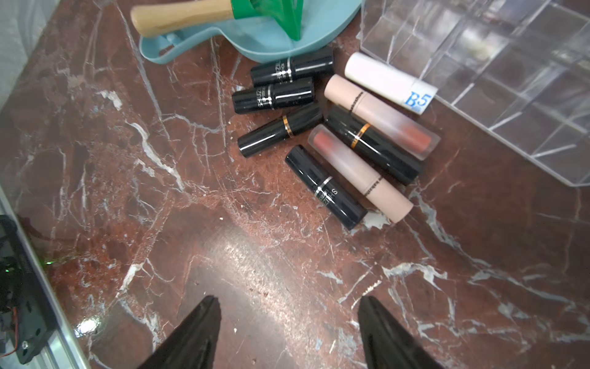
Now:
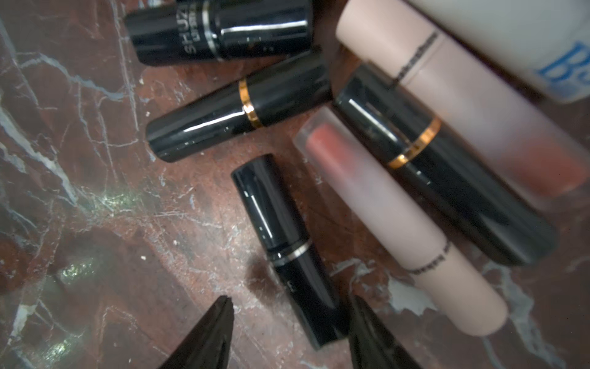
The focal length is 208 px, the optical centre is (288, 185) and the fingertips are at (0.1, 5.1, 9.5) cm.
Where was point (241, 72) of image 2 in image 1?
[282, 113]
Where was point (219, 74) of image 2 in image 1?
[270, 116]
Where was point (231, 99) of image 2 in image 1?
[279, 124]
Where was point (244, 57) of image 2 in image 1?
[283, 107]
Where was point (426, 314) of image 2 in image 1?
[384, 227]
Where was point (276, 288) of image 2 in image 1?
[300, 225]
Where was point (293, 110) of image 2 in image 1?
[306, 127]
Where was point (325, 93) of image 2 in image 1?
[321, 119]
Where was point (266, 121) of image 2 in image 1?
[294, 132]
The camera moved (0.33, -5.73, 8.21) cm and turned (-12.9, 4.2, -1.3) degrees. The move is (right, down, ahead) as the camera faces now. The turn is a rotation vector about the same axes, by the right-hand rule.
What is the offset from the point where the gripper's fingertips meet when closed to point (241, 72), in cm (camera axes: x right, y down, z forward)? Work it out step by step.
In image 1: (282, 113)
Lens distortion: small
Without the rotation = (282, 113) rotated by (12.9, -4.2, 1.3) degrees = (267, 54)
Parallax in x = 267 - 241 = 26 px
Pixels from centre = 267 - 288 = -21 px
Depth = (focal length * move right - pixels from centre * move ahead) / parallax = (208 * 0.33 - (-21) * 8.21) / 26 = (68.64 - (-172.41)) / 26 = 241.05 / 26 = 9.3 cm
Right of the camera: about -2.1 cm
Down from the camera: about -4.7 cm
Offset = (right, down, depth) - fingertips = (-2.1, -4.7, 9.3) - (0.1, 5.1, 9.5) = (-2.2, -9.8, -0.2) cm
Is that point where the fingertips would close? no
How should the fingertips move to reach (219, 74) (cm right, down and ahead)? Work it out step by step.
In image 1: (270, 116)
Lens distortion: small
Without the rotation = (270, 116) rotated by (12.9, -4.2, 1.3) degrees = (254, 57)
Parallax in x = 254 - 219 = 35 px
Pixels from centre = 254 - 288 = -34 px
Depth = (focal length * move right - pixels from centre * move ahead) / parallax = (208 * 0.33 - (-34) * 8.21) / 35 = (68.64 - (-279.14)) / 35 = 347.78 / 35 = 9.9 cm
Right of the camera: about -3.3 cm
Down from the camera: about -5.0 cm
Offset = (right, down, depth) - fingertips = (-3.3, -5.0, 9.9) - (0.1, 5.1, 9.5) = (-3.4, -10.1, 0.4) cm
Is that point where the fingertips would close? no
